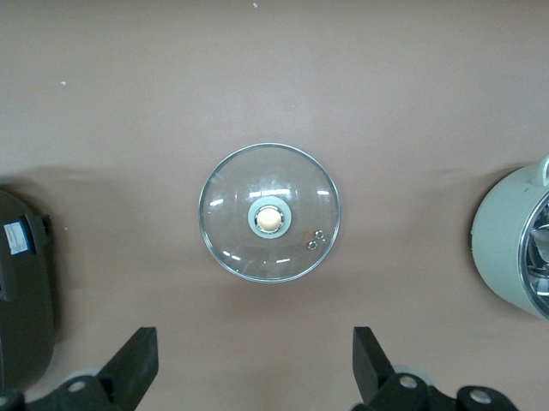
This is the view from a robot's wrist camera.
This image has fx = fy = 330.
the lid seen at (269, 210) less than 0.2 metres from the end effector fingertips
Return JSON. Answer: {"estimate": false}
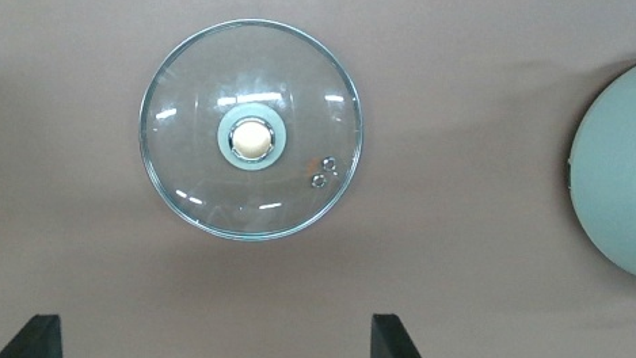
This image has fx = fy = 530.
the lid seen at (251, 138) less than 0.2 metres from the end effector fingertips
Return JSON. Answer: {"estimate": false}
